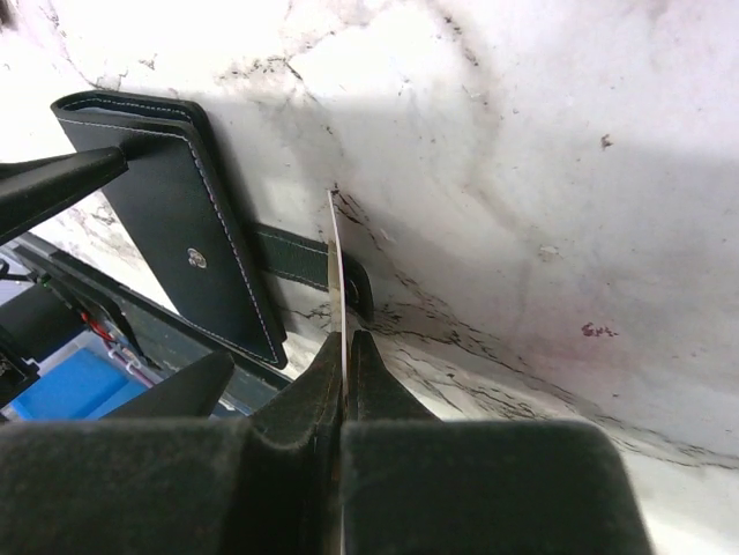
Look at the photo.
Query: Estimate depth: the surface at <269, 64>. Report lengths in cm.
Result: about 10.7 cm
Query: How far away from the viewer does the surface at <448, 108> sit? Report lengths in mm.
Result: about 87 mm
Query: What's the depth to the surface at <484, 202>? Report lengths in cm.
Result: about 9.6 cm
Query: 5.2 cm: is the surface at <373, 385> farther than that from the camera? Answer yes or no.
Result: yes
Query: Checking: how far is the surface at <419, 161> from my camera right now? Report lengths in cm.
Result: about 10.0 cm
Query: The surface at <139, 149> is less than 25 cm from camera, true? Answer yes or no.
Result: yes
